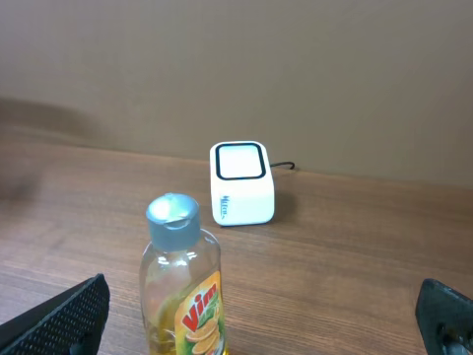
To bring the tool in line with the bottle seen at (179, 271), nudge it left.
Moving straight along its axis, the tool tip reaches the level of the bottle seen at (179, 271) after 8.4 centimetres.
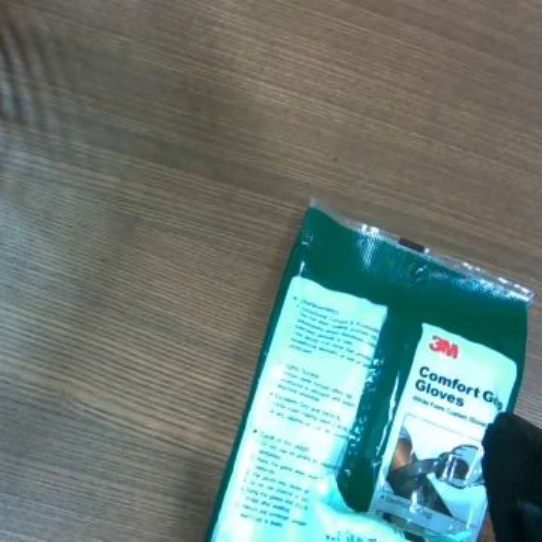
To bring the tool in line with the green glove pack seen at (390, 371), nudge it right.
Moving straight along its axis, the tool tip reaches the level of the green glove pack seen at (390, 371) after 12.3 centimetres.
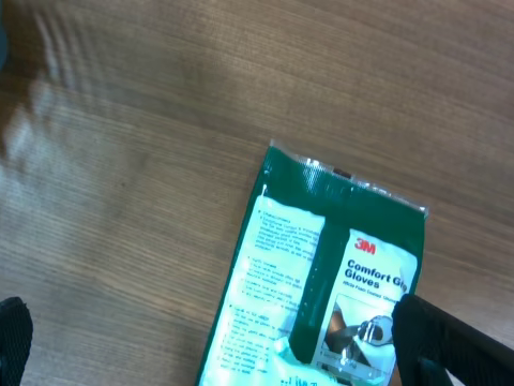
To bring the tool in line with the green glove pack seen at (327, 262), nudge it right.
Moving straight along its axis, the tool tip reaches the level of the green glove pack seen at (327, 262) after 12.4 centimetres.
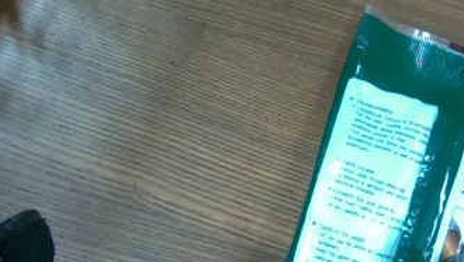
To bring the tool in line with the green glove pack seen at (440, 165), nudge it right.
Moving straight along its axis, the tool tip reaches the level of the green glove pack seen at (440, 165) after 12.4 centimetres.
